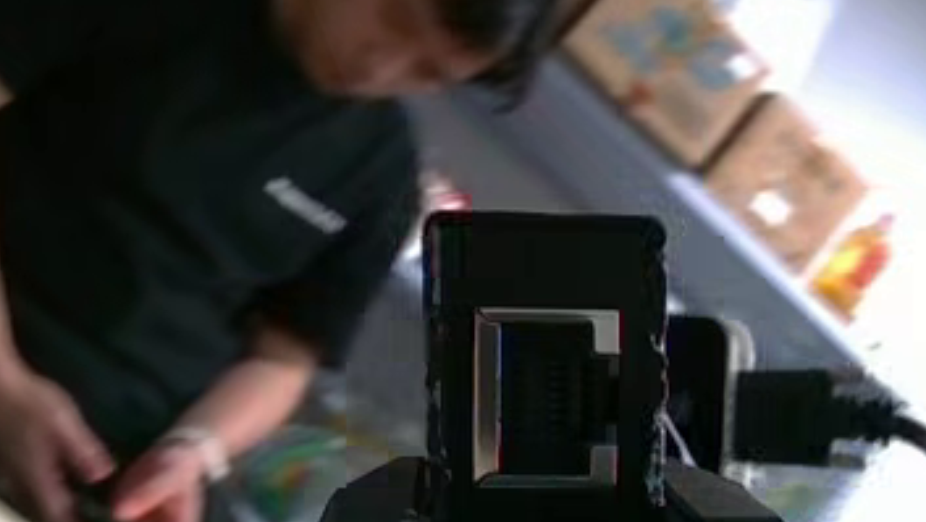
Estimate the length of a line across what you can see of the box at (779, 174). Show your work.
Actual size ≈ 20.6 cm
Opposite edges: (737, 135), (839, 229)
Size in the image = sqrt((839 - 737)^2 + (229 - 135)^2) = 139 px
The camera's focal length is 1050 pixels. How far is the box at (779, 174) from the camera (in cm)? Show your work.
Depth = focal length * actual size / size in the image = 1050 * 20.6 / 139 = 155.6 cm
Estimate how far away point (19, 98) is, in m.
0.92
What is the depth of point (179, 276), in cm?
101.5
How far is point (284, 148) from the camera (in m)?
1.02
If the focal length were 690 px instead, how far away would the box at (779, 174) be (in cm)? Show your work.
Depth = focal length * actual size / size in the image = 690 * 20.6 / 139 = 102.3 cm
